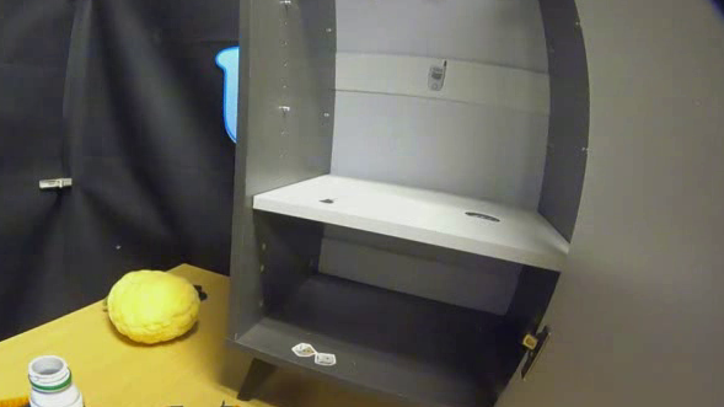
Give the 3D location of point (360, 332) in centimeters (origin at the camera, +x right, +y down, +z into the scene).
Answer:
(0.7, 19.6, 51.6)

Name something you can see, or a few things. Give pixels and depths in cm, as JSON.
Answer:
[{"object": "bottle", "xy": [57, 403], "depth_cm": 20.7}]

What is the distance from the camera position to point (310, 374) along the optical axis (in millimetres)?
427

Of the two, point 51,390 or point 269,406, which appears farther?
point 269,406

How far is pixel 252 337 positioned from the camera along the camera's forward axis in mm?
459

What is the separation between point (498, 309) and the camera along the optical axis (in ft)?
2.01

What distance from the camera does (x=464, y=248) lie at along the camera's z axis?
1.155ft

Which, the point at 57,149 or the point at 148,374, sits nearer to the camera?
the point at 148,374

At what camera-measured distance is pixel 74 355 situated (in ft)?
1.52

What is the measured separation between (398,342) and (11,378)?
590mm

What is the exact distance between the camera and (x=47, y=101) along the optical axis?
710 mm

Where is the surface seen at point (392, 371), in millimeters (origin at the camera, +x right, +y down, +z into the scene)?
(52, 224, 443)

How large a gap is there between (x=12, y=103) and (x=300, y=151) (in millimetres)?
738

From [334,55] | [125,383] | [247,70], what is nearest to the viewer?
[247,70]

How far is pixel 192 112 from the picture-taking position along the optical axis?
2.562ft

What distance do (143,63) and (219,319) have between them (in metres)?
0.69

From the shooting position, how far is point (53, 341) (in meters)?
0.48

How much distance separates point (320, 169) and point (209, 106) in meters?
0.37
